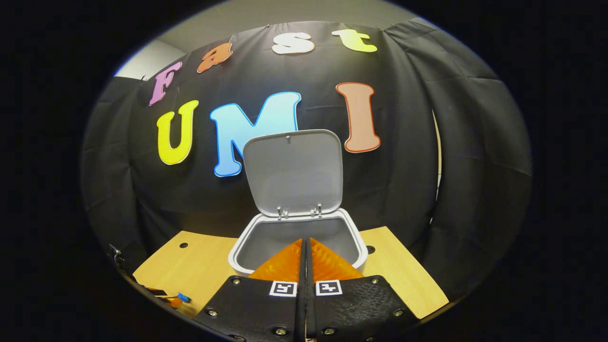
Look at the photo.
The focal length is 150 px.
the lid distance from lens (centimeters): 27.8
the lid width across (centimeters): 18.8
